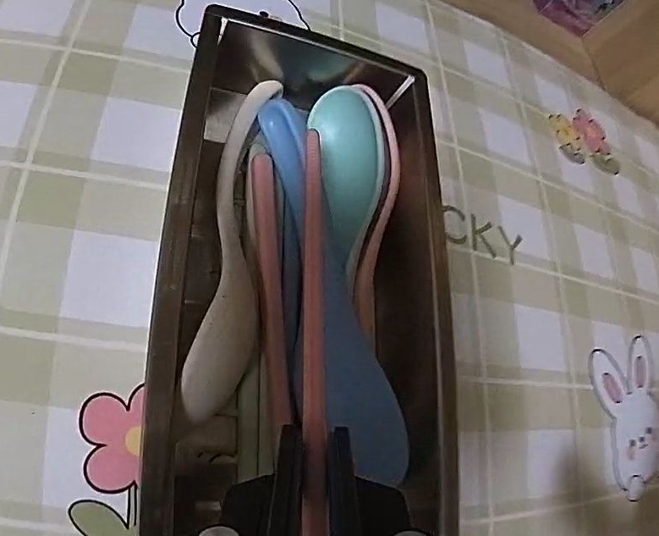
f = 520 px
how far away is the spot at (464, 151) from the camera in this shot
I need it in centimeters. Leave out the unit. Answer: 27.0
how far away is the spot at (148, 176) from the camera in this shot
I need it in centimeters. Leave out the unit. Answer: 18.6
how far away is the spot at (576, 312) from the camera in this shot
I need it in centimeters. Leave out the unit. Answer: 26.6
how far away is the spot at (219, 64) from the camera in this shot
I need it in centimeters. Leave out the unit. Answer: 19.8
